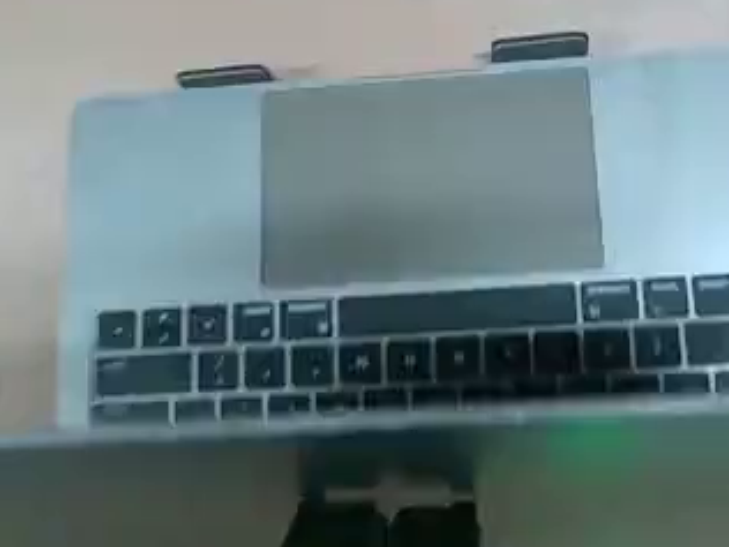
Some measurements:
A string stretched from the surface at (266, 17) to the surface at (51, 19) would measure 4 inches.
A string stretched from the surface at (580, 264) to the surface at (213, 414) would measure 6 inches.
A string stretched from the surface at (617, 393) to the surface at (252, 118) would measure 7 inches.
